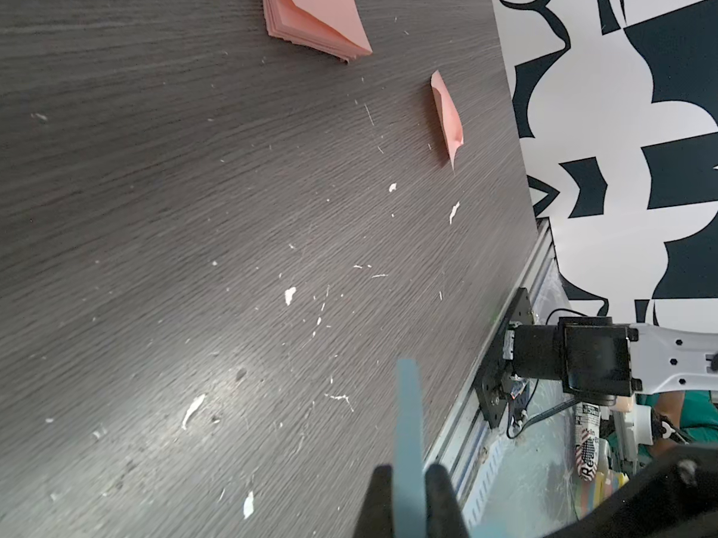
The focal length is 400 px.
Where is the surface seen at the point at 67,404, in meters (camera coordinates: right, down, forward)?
(-0.106, 0.047, 0.161)

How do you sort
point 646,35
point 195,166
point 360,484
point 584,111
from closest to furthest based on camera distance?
point 195,166
point 360,484
point 646,35
point 584,111

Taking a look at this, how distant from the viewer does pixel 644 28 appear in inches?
20.23

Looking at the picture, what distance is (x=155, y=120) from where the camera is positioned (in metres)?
0.191

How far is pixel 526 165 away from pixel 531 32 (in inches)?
7.80

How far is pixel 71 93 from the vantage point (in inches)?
6.58

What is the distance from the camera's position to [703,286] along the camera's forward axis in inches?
23.81

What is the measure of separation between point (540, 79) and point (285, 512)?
25.97 inches

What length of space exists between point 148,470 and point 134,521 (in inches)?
0.70

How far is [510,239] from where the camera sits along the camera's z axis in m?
0.549

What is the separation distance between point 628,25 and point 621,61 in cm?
4.2

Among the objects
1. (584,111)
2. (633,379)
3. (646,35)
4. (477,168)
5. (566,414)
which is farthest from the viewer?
(566,414)

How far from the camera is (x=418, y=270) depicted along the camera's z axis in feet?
1.161

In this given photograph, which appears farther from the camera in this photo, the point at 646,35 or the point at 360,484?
the point at 646,35

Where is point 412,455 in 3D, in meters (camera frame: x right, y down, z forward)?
(0.012, 0.037, 0.085)

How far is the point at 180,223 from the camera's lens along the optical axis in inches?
7.72

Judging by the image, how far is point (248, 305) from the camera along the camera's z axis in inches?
8.69

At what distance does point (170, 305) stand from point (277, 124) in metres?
0.115

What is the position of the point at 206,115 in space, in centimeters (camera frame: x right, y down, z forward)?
(-7.5, -7.2, 20.9)

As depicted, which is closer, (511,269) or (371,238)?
(371,238)

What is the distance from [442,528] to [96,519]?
0.508ft

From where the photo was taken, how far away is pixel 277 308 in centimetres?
23.5

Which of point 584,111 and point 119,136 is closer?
point 119,136
